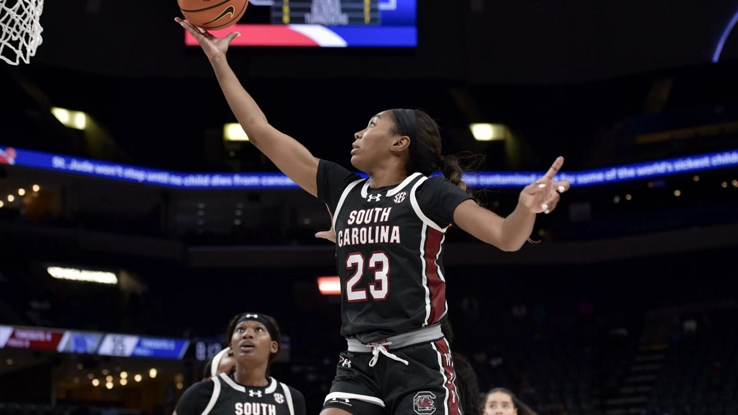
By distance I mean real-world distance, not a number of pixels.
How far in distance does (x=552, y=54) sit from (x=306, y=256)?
8.45 m

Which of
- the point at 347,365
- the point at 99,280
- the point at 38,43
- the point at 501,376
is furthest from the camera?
the point at 99,280

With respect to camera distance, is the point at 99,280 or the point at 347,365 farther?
the point at 99,280

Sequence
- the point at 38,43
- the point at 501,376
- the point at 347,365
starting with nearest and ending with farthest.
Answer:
the point at 347,365
the point at 38,43
the point at 501,376

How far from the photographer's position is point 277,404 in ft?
18.6

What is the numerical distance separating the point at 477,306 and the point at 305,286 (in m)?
5.14

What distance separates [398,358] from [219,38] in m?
1.61

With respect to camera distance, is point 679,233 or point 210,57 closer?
point 210,57

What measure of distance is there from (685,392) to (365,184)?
1769 cm

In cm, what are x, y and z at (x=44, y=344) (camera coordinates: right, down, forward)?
(-685, 289, 2016)

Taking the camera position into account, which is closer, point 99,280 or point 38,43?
point 38,43

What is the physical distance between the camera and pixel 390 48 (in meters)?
22.4

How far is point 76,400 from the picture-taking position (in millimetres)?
21281

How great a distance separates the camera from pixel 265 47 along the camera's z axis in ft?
73.2

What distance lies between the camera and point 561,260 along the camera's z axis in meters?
26.1

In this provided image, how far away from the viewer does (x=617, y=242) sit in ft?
83.9

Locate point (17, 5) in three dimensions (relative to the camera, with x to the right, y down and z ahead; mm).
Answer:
(-1846, -1060, 5012)

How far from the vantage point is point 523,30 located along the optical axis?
24.0 m

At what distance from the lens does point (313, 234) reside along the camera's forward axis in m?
25.9

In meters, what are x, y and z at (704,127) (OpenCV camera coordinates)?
(8.62, -2.07, 24.56)

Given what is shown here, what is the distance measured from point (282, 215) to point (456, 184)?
24.7 metres

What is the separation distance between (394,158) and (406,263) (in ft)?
1.55

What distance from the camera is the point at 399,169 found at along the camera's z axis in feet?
12.3
